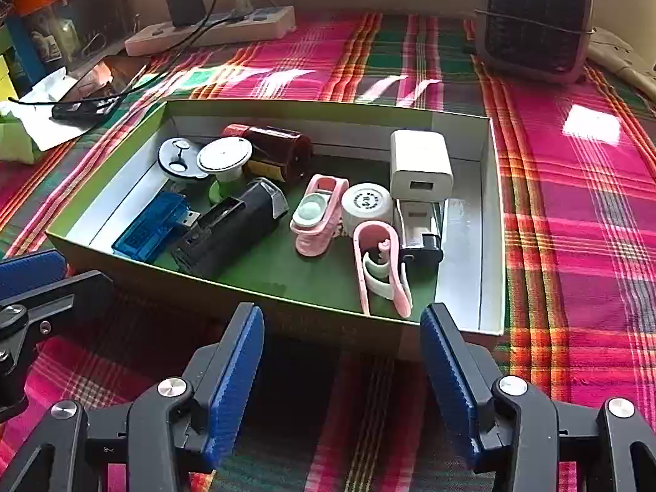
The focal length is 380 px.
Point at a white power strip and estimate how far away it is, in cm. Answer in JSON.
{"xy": [266, 24], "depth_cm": 43.6}
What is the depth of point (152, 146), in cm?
26.8
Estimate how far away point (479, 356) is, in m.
0.087
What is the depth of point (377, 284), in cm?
17.1
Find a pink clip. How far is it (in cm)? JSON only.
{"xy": [314, 223], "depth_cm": 18.7}
